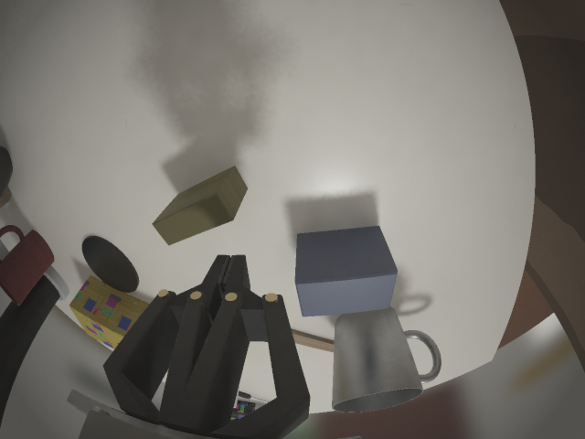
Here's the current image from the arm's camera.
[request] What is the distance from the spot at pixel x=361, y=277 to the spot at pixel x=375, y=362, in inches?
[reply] 3.9 inches
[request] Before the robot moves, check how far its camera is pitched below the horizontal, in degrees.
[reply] 57 deg
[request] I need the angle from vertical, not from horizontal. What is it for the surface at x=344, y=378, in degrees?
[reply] 4 deg
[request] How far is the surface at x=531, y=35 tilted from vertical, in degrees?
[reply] 0 deg
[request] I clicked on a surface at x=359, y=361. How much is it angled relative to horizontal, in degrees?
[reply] 86 deg
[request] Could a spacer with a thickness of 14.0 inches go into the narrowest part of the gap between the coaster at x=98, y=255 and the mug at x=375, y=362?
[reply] nope
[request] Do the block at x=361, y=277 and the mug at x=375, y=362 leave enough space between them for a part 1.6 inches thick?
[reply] yep
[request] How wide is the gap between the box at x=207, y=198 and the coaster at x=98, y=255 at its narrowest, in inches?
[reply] 4.5 inches
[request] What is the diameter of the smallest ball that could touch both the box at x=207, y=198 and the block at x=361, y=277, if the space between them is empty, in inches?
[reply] 2.0 inches
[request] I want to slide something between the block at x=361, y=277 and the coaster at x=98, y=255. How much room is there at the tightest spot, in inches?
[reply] 7.3 inches
